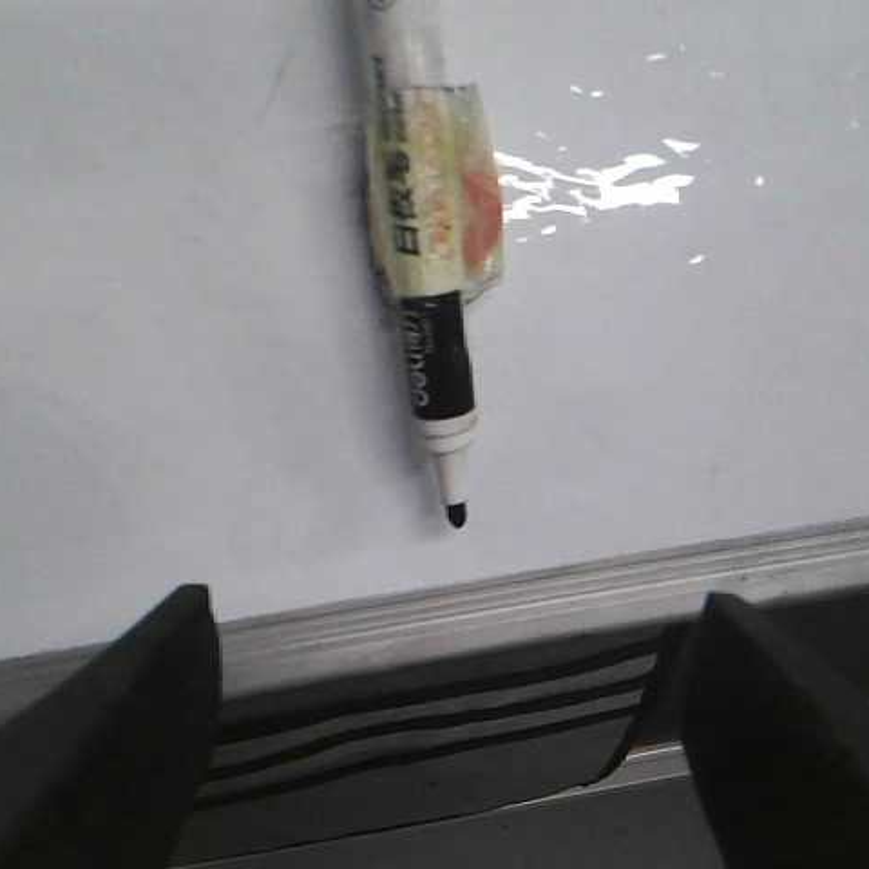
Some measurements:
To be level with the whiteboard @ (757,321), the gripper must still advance 4.7 inches.
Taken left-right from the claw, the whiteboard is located 3.1 inches right.
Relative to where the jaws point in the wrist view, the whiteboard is 0.4 inches up.
